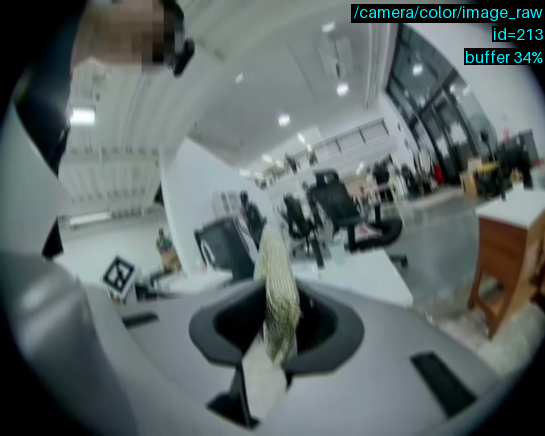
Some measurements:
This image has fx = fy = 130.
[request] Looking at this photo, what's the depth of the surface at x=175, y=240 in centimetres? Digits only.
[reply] 148
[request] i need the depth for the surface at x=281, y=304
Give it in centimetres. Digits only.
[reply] 6
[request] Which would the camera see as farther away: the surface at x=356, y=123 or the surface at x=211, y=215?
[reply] surface at x=356, y=123
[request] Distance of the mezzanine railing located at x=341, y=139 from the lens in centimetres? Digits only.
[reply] 462
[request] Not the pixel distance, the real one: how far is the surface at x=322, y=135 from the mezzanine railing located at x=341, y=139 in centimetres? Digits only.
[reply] 82
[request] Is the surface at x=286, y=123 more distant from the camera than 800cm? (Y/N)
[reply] N.
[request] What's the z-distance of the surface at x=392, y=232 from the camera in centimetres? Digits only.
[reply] 74
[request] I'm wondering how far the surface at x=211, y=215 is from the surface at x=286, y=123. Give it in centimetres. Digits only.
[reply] 470
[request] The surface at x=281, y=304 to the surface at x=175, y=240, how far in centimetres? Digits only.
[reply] 204
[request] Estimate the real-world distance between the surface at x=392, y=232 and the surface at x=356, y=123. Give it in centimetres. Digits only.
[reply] 573
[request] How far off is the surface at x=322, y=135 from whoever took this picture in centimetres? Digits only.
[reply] 492
